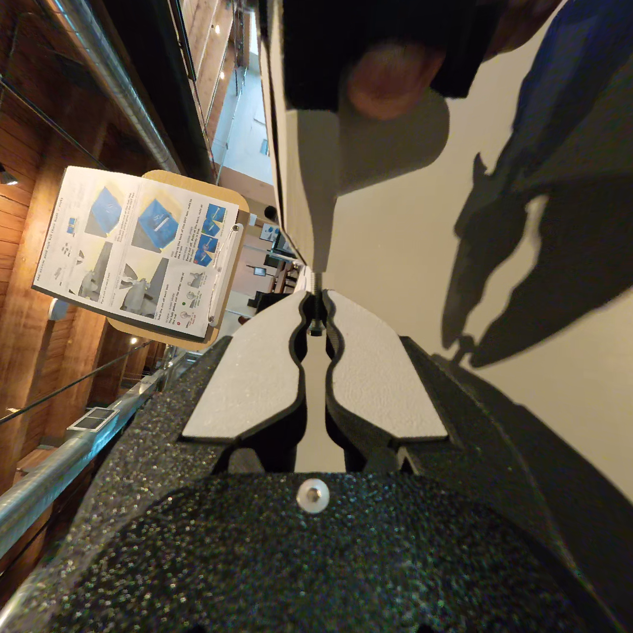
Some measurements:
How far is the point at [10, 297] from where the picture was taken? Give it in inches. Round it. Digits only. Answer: 104
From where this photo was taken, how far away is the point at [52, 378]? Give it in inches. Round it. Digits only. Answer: 148
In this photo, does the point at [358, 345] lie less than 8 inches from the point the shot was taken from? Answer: Yes
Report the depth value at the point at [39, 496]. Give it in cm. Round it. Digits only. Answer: 262
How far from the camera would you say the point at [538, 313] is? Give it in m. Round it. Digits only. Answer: 0.11
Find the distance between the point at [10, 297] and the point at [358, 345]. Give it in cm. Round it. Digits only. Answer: 400
